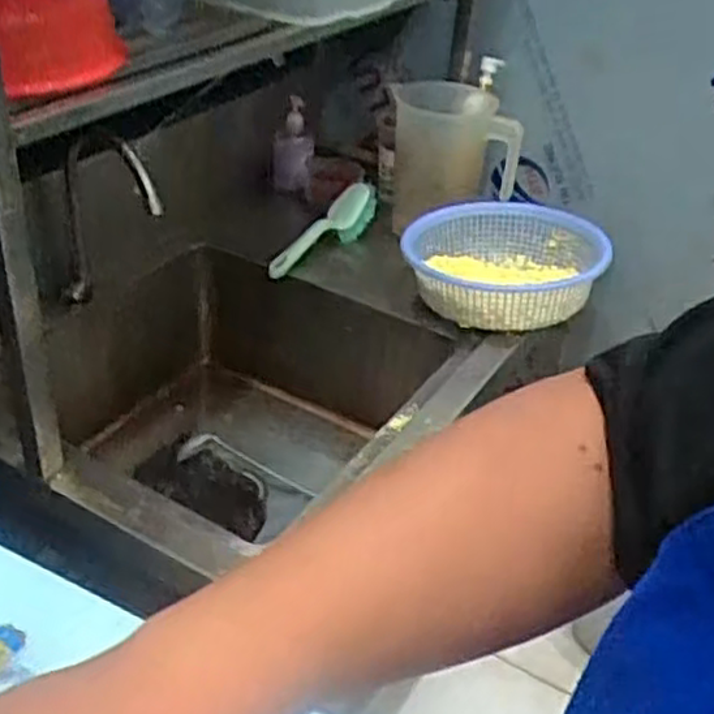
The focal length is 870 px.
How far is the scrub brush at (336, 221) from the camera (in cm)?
145.4
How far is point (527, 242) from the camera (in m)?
1.25
